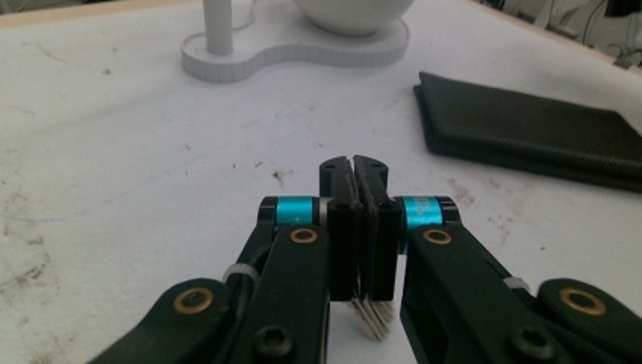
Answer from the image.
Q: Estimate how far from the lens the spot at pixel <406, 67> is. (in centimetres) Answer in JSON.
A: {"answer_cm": 32.4}
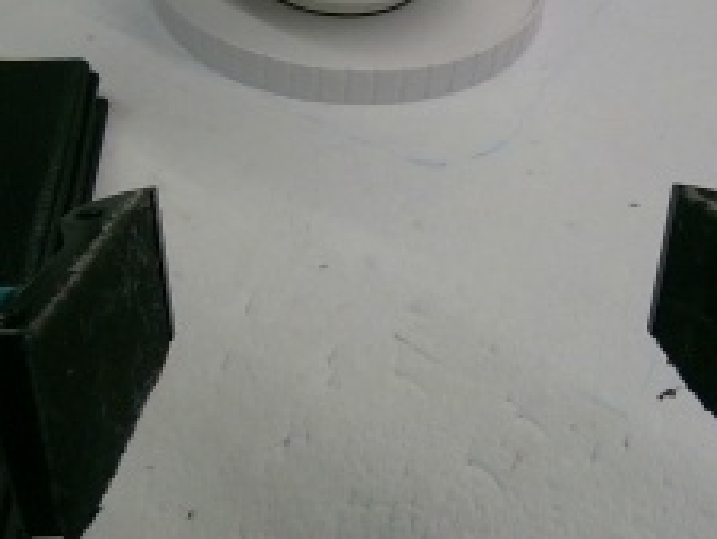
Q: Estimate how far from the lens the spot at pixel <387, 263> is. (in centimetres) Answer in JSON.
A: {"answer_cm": 20.9}
